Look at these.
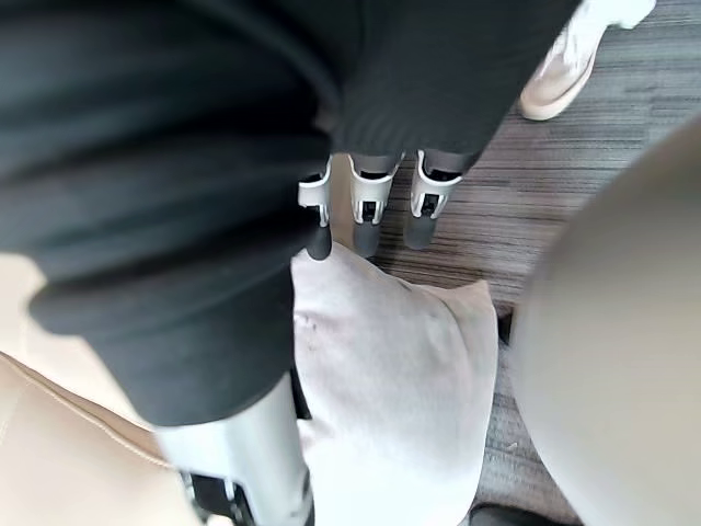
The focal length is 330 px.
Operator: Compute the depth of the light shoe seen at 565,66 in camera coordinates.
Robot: 0.495 m
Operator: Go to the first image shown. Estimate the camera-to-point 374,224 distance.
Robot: 0.164 m
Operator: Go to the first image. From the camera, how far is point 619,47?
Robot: 0.510 m
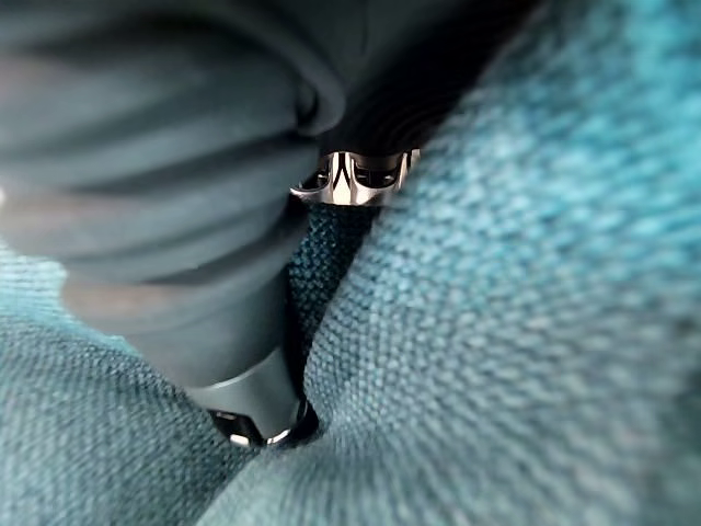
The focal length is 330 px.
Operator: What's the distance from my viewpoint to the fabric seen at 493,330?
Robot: 0.046 m
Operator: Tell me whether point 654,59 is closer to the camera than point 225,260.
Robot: yes
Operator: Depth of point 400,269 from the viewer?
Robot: 0.056 m
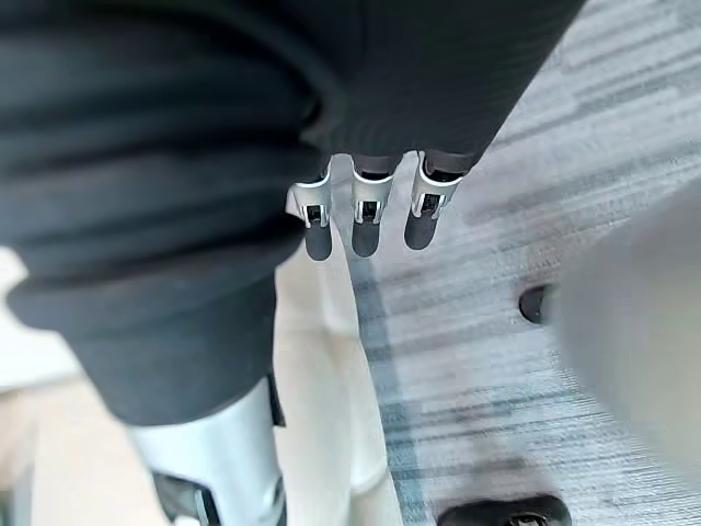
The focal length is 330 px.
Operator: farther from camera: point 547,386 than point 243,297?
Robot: yes
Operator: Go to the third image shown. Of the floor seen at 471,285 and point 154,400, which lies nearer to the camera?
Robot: point 154,400
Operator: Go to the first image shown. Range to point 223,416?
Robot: 0.061 m
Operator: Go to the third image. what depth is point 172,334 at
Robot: 0.056 m
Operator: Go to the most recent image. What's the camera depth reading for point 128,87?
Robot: 0.040 m
